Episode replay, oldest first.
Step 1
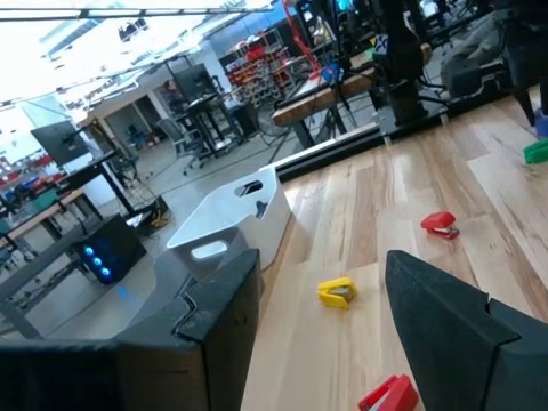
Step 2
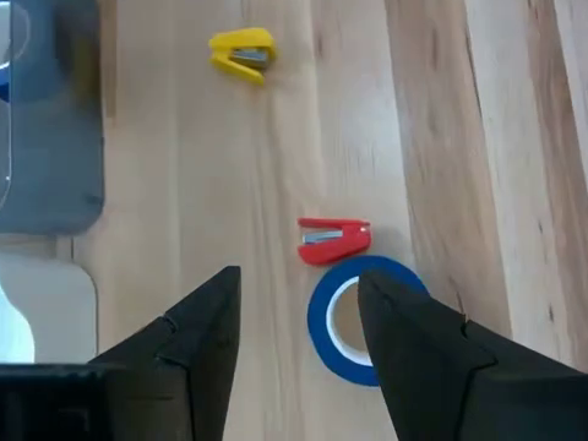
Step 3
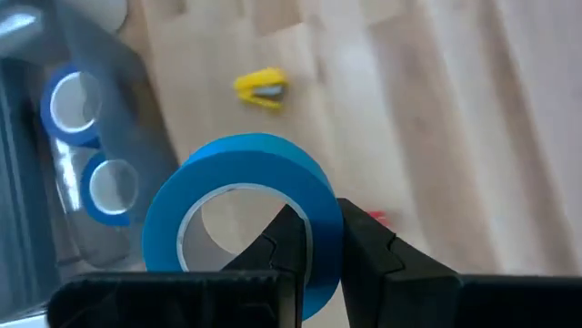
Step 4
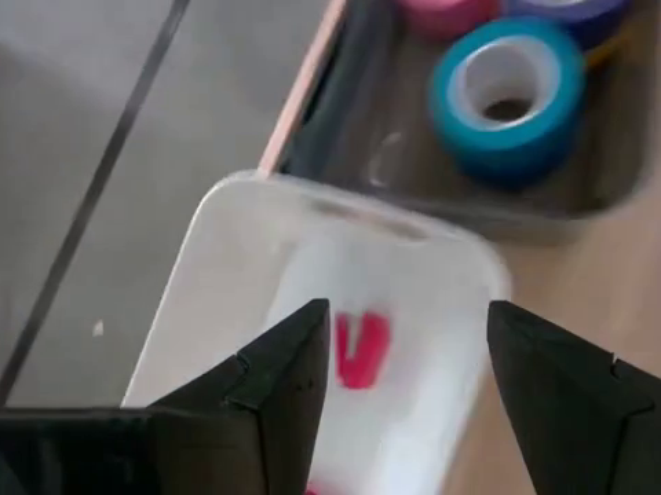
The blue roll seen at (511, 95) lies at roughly 21 centimetres from the camera.
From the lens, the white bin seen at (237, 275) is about 23 centimetres away.
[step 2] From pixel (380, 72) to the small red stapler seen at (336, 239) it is 11 centimetres.
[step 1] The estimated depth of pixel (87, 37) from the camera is 467 centimetres.
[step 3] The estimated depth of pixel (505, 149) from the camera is 20 centimetres.
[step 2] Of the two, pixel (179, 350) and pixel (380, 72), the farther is pixel (380, 72).
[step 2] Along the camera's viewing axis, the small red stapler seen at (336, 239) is 22 centimetres out.
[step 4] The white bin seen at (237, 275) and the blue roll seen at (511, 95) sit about 16 centimetres from each other.
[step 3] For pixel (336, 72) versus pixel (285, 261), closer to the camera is pixel (285, 261).
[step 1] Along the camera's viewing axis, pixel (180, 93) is 516 centimetres out.
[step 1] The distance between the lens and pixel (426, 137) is 65 centimetres.
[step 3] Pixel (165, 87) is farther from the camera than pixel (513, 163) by 6 centimetres.
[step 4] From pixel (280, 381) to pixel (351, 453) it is 19 centimetres.
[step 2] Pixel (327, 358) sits 20 centimetres from the camera.
